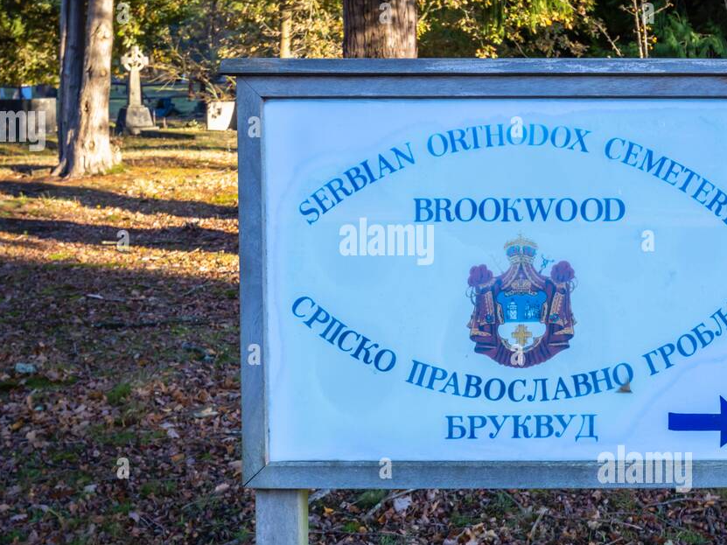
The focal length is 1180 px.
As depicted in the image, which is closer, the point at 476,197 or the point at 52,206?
the point at 476,197

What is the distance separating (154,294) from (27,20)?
81.0 feet

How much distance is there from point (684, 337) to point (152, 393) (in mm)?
4267

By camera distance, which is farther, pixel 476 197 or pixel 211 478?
pixel 211 478

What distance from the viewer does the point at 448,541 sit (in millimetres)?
5132

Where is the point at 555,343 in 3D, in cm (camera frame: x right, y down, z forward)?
(58, 21, 355)

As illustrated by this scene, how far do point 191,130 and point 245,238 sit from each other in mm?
34043

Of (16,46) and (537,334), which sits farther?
(16,46)

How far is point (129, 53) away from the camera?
33.1 meters

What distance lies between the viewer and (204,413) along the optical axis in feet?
22.4

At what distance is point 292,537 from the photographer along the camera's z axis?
11.9 ft

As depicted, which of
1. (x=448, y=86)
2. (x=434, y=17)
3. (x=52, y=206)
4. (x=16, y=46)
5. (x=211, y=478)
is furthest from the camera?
(x=16, y=46)

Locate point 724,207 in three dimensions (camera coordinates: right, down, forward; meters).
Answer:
(1.09, -0.19, 3.53)

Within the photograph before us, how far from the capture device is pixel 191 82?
30401mm

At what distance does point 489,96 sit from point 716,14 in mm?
21017

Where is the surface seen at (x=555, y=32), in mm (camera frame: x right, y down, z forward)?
(3350, -4170, 20537)

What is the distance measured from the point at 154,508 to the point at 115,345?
119 inches

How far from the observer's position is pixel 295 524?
3614mm

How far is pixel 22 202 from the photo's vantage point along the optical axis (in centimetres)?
1793

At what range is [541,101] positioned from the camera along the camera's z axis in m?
3.51

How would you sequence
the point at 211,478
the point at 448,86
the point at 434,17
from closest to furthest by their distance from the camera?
1. the point at 448,86
2. the point at 211,478
3. the point at 434,17

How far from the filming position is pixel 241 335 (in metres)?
3.52

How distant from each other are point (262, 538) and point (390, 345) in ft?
2.34
